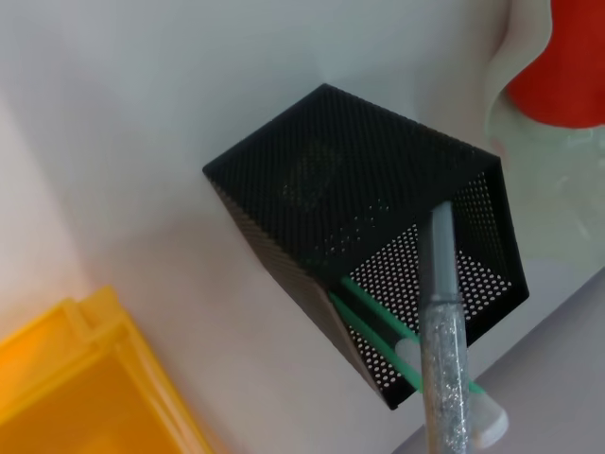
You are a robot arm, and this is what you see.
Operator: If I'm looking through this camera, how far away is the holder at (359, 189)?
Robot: The holder at (359, 189) sits about 196mm away.
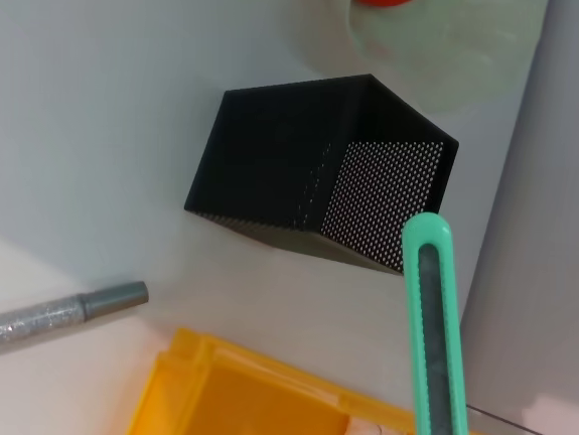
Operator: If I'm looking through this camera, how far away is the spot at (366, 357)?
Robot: The spot at (366, 357) sits about 429mm away.
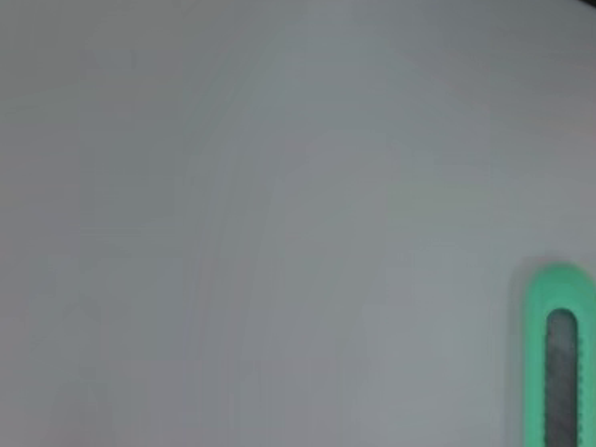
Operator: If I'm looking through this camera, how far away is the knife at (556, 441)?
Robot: The knife at (556, 441) sits about 202mm away.
